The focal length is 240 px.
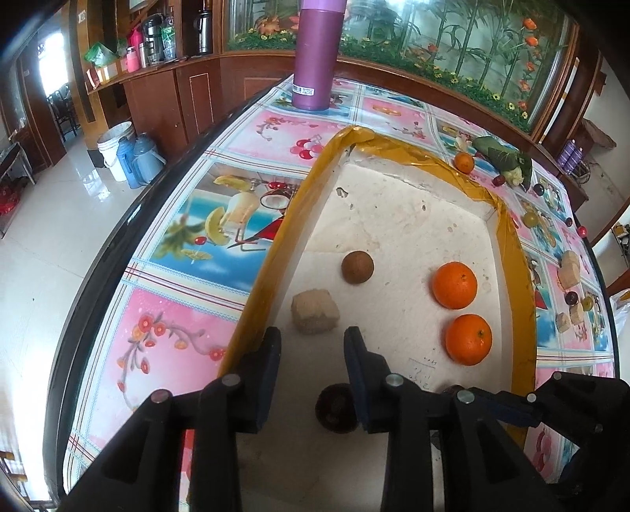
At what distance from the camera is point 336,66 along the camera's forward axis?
820 millimetres

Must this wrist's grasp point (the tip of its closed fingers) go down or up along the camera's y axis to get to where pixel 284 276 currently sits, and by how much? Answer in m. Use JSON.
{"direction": "up", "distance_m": 0.032}

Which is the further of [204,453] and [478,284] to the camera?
[478,284]

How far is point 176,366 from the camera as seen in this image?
124 millimetres

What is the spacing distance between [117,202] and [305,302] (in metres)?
1.68

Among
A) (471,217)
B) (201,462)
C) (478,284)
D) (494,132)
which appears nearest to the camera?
(201,462)

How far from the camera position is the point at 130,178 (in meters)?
1.12

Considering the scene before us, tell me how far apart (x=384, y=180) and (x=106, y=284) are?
0.877 feet

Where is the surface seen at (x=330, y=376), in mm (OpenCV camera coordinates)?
(11, 61, 131)

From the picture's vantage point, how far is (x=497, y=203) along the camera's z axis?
0.19m

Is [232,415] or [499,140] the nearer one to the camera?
[232,415]

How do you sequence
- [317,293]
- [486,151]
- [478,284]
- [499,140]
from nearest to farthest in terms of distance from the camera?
[317,293]
[478,284]
[486,151]
[499,140]

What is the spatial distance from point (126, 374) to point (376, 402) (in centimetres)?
15.0

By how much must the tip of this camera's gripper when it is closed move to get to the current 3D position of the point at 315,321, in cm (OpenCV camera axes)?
(0.3, -0.8, 0.0)

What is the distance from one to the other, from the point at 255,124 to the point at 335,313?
10.58 inches

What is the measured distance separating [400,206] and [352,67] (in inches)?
42.08

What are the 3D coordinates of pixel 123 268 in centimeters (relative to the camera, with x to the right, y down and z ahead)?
(-14.8, -0.3, 14.9)

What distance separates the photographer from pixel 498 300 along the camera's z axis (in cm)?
17.0

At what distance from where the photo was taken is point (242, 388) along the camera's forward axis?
7.4 centimetres

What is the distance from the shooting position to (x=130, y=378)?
4.43 inches

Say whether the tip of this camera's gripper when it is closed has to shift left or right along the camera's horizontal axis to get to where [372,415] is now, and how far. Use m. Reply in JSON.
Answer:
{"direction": "right", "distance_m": 0.020}

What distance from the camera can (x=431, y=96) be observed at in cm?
82.8

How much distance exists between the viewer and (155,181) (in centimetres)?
19.8

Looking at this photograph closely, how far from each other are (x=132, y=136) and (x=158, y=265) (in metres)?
1.55

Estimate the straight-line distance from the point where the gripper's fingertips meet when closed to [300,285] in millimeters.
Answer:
38

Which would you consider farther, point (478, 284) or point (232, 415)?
point (478, 284)

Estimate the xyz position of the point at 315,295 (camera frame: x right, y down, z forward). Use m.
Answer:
(0.003, 0.014, 0.134)
